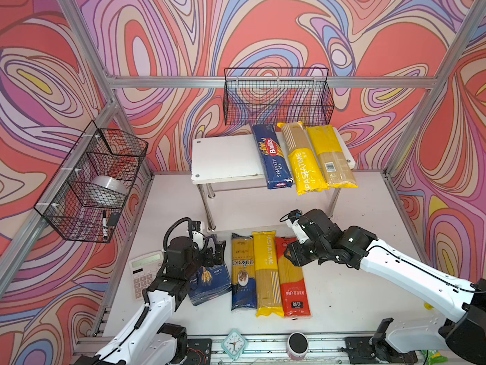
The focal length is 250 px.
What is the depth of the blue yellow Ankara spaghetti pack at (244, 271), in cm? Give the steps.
Opposite edges: (244, 235), (244, 307)
Physical size ~ 26.5 cm
Size in the image = 307 - 235 = 72 px
Distance = focal length * physical size / size in the image = 250 * 26.5 / 72 = 92.0 cm
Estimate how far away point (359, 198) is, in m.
1.144
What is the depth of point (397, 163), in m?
1.221
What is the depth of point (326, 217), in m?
0.594
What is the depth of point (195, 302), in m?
0.812
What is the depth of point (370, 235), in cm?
54.2
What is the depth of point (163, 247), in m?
0.629
